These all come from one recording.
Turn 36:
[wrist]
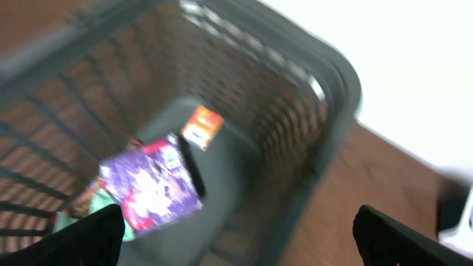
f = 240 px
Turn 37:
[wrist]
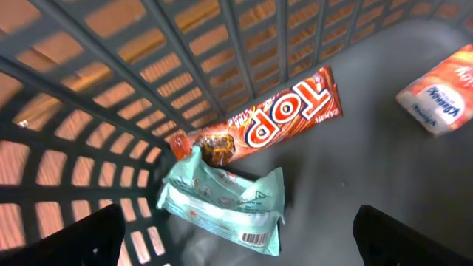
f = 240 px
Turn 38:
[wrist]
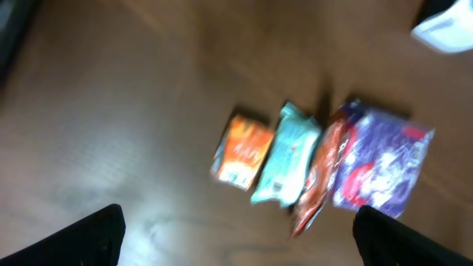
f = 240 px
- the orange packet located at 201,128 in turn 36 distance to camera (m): 0.471
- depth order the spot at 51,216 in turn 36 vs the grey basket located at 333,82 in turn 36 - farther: spot at 51,216 in turn 36
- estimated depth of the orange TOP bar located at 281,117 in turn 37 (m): 0.230
